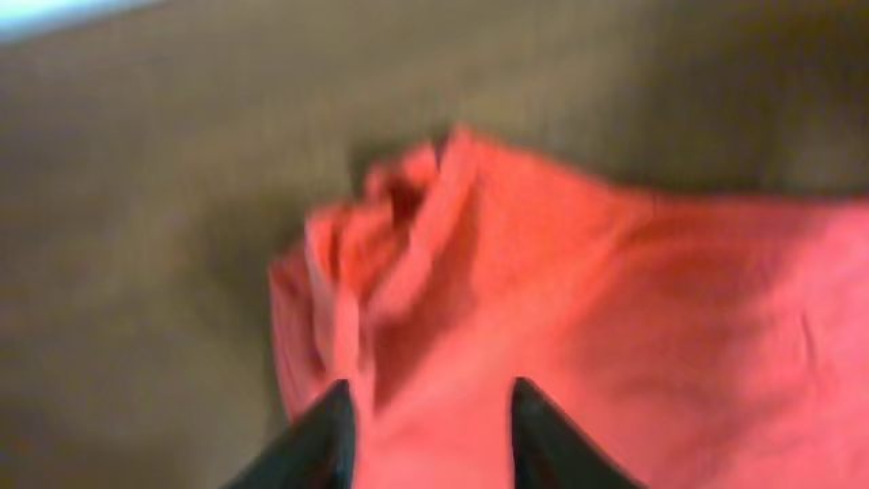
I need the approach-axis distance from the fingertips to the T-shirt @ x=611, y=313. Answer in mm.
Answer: Looks like 144 millimetres.
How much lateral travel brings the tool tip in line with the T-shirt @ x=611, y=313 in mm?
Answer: Looks like 103 millimetres to the right.
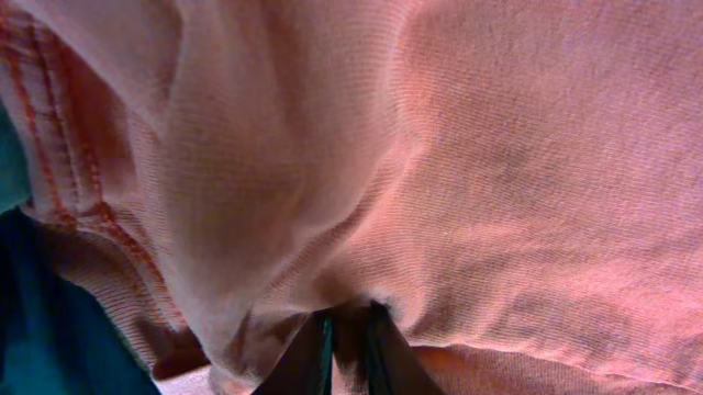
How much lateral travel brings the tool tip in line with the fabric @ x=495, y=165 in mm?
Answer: Looks like 32 millimetres to the right.
